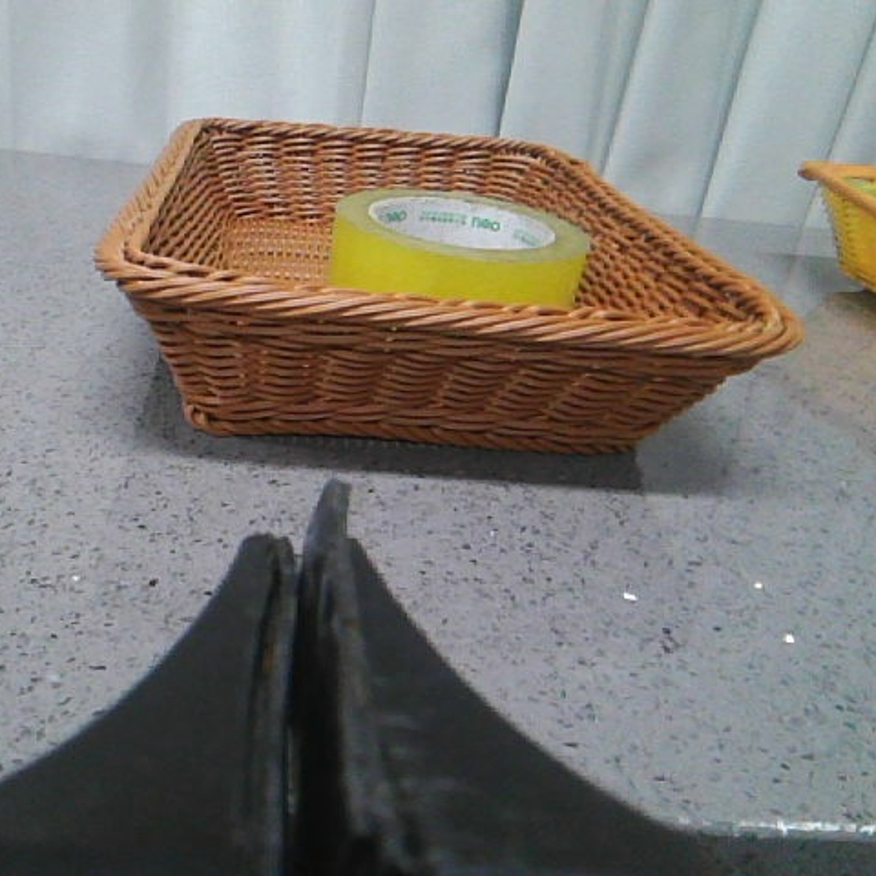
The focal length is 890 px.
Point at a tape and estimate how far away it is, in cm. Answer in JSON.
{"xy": [473, 265], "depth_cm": 34.2}
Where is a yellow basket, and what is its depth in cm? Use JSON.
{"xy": [862, 218], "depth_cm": 55.6}
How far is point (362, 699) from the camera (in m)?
0.08
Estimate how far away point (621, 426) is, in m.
0.33
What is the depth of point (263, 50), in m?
0.73
